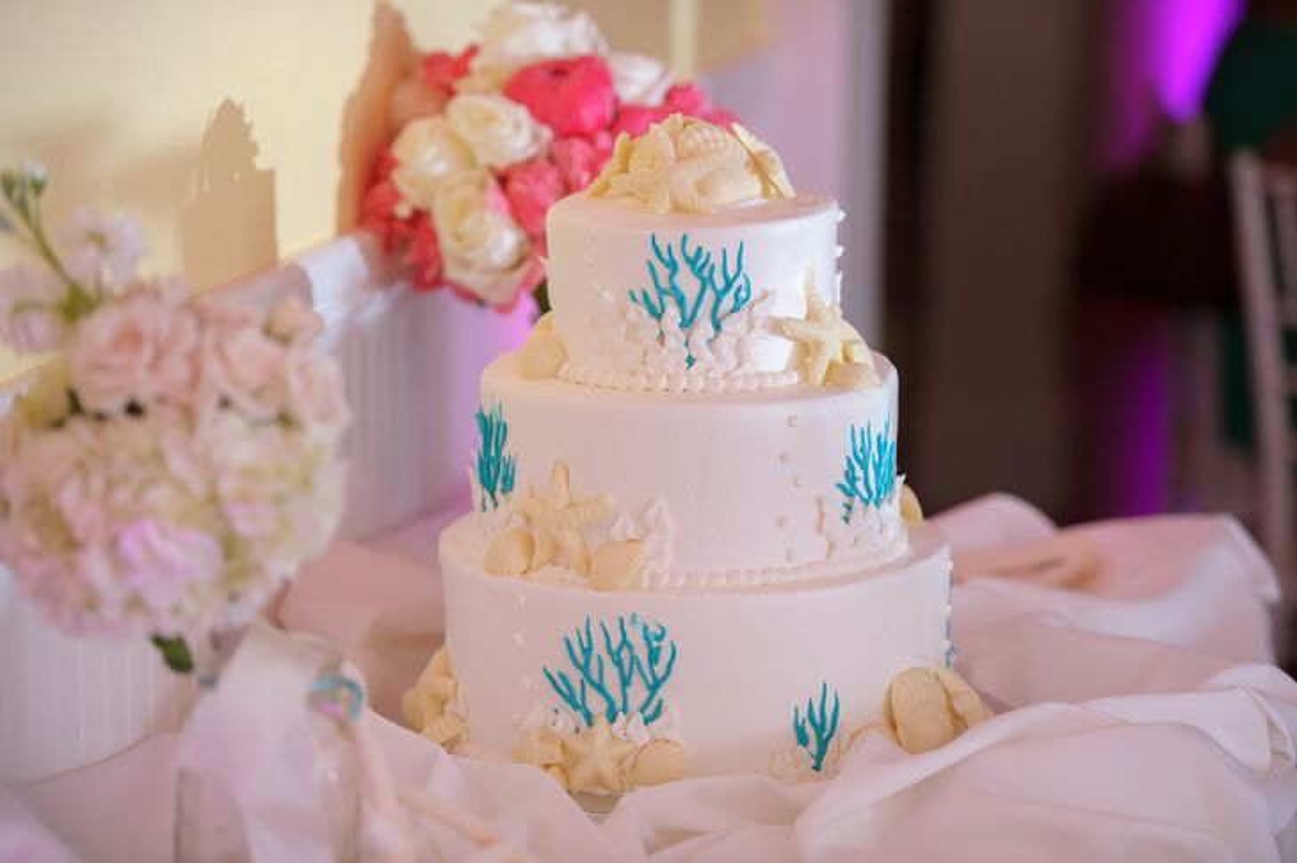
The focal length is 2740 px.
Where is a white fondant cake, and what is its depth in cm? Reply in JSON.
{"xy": [685, 497], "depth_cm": 165.0}
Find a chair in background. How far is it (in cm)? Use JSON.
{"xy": [1269, 346], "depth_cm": 319.2}
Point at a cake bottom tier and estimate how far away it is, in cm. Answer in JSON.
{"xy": [685, 668], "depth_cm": 165.2}
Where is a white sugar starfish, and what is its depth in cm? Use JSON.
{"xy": [563, 522], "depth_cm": 165.9}
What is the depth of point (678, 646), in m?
1.646
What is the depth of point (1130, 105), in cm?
443.7
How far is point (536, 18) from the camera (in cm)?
211.7
